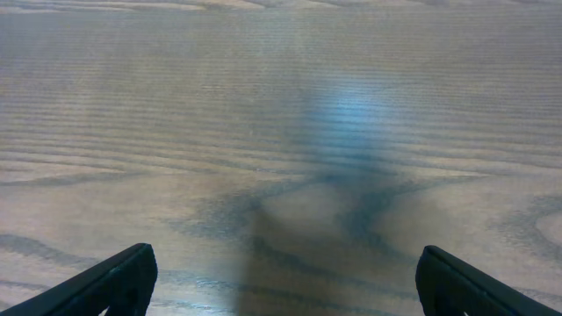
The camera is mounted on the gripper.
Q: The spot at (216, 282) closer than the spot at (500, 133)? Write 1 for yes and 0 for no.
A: 1
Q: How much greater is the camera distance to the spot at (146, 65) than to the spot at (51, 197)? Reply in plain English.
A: Depth-wise, the spot at (146, 65) exceeds the spot at (51, 197) by 2.0 inches.
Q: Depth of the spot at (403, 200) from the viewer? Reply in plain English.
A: In camera coordinates, the spot at (403, 200) has a depth of 7.8 inches.
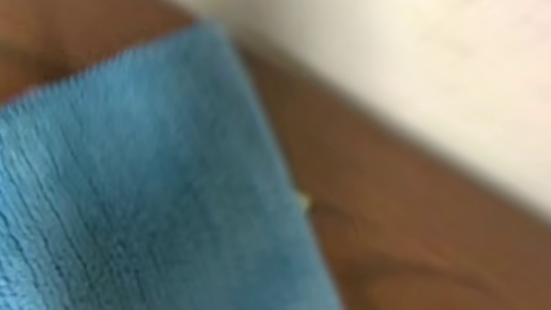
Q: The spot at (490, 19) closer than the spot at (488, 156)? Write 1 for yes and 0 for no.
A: 1
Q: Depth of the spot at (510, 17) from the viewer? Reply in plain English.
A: In camera coordinates, the spot at (510, 17) has a depth of 12.3 inches.
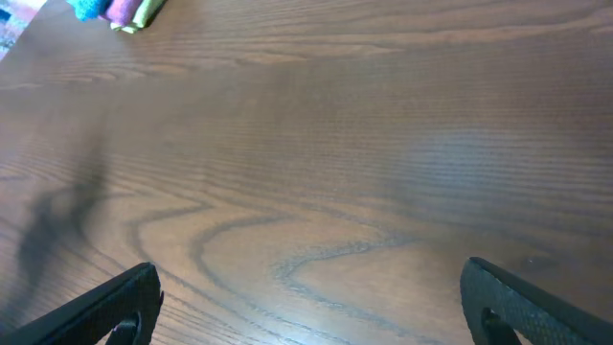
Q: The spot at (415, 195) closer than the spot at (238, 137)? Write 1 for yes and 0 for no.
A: 1
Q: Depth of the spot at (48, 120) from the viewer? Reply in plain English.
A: In camera coordinates, the spot at (48, 120) has a depth of 20.6 inches.
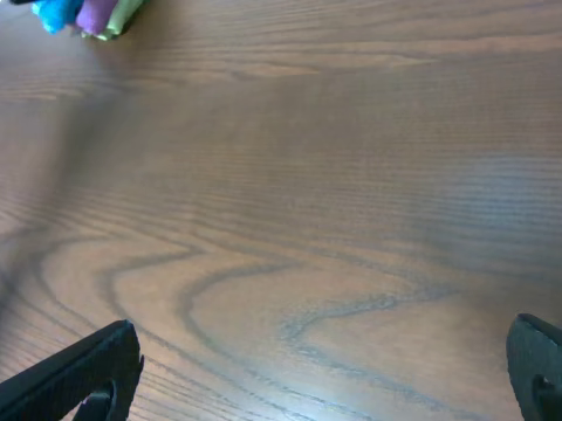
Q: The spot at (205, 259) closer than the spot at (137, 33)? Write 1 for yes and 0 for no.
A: 1
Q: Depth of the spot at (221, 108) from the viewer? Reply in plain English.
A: In camera coordinates, the spot at (221, 108) has a depth of 15.0 inches.
